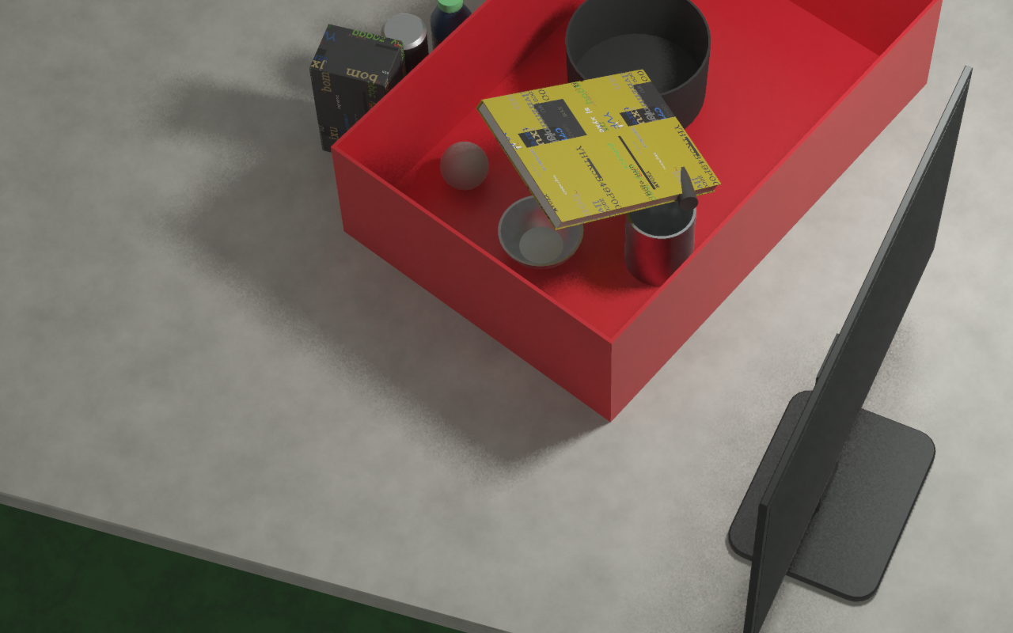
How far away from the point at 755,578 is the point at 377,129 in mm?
767

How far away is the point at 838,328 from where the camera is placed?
2.811 metres

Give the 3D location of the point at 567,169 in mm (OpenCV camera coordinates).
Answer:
(65, -159, 2692)

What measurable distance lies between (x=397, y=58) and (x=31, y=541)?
3.792 feet

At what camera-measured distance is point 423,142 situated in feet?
9.595

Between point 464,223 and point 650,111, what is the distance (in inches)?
10.16

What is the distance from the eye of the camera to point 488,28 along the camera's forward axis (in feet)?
9.488

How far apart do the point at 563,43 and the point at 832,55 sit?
326 millimetres

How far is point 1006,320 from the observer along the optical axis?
2.811 m

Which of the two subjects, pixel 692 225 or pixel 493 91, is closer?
pixel 692 225

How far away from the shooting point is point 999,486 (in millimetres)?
2702

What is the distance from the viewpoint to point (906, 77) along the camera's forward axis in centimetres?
290.8

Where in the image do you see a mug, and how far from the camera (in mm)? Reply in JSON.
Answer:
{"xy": [658, 241], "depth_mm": 2765}

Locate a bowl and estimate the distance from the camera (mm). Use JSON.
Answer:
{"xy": [536, 236], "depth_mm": 2880}

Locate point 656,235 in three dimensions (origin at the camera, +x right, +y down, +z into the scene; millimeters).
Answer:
(173, -94, 2876)

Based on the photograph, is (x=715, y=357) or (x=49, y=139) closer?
(x=715, y=357)

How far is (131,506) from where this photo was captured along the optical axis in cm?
272.1

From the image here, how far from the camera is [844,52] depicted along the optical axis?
3.009 meters
